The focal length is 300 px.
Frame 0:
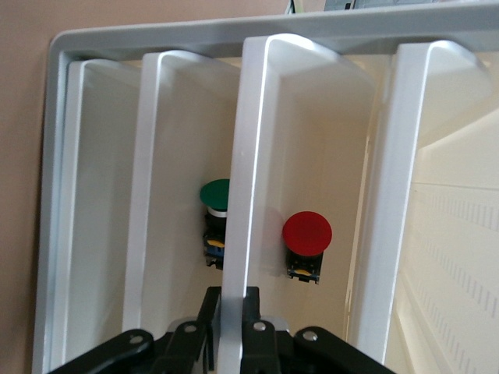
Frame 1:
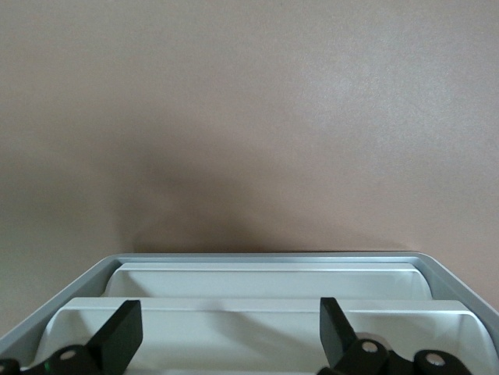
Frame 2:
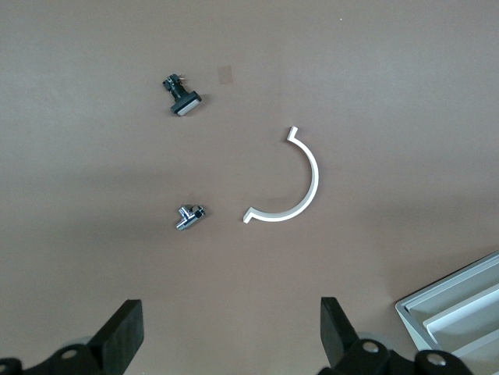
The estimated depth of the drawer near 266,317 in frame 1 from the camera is 17.8cm.
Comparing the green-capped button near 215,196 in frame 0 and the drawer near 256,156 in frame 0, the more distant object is the green-capped button.
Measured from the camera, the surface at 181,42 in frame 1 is 23.7cm away.
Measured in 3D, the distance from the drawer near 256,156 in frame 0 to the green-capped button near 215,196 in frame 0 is 10.1cm.
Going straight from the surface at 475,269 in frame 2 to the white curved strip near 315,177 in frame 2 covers 37.7cm.
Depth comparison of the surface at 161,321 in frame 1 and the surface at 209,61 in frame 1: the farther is the surface at 209,61 in frame 1.
